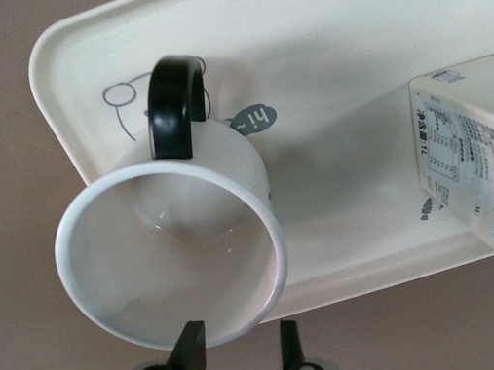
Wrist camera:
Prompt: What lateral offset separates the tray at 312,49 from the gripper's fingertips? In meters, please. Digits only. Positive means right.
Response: +0.035

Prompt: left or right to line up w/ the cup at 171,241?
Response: left

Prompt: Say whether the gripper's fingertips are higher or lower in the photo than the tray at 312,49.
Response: lower

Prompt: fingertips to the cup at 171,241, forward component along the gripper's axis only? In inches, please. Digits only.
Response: 2.6

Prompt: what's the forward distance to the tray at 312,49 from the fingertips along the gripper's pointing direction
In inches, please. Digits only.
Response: 2.1

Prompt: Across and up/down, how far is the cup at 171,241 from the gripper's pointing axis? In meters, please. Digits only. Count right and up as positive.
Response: -0.047, +0.031

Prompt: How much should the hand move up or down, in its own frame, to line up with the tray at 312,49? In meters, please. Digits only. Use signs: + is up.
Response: +0.140

